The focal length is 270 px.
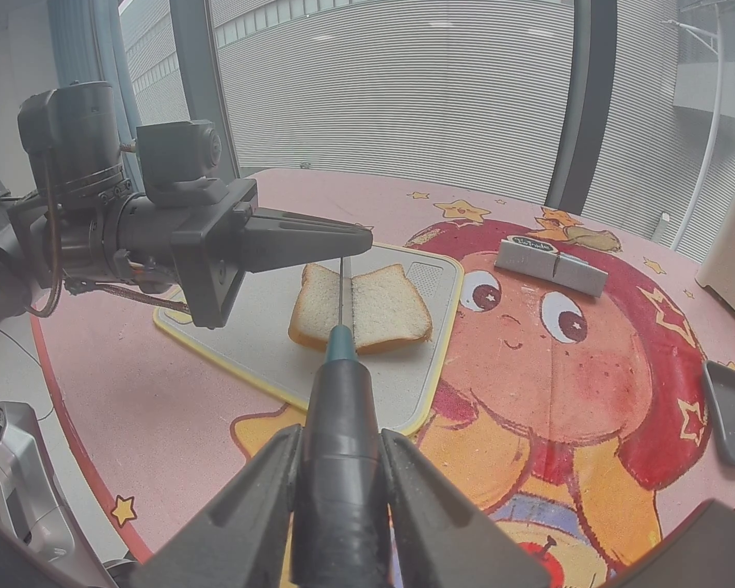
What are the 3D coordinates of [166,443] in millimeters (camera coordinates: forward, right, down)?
(128, -125, 95)

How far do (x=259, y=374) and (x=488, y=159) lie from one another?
35.80 inches

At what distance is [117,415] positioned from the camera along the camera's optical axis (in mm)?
135

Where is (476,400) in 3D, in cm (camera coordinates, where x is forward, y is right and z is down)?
(15.9, 7.0, 6.8)

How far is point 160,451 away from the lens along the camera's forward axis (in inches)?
4.84

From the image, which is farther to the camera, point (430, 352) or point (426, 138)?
point (426, 138)

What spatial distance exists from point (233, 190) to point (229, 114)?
138.9cm

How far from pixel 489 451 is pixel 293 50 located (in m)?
1.253

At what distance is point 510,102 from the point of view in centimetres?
64.2

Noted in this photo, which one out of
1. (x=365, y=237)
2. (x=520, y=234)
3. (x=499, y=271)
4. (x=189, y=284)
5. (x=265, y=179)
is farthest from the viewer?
(x=265, y=179)

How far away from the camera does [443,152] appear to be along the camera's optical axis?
0.832m

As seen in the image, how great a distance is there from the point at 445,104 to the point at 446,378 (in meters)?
0.880

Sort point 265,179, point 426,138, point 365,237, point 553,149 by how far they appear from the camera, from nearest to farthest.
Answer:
1. point 365,237
2. point 265,179
3. point 553,149
4. point 426,138

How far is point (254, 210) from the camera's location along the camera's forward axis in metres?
0.150

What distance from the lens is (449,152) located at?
2.697ft

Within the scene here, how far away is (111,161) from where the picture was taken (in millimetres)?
101

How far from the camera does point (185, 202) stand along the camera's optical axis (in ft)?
0.382

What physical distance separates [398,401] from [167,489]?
0.487ft

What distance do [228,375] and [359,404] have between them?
13.3 cm

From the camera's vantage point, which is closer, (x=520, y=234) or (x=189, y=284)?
(x=189, y=284)

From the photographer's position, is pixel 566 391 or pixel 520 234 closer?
pixel 566 391

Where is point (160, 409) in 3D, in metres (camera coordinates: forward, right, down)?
(0.145, -0.142, 0.081)

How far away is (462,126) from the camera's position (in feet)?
2.468
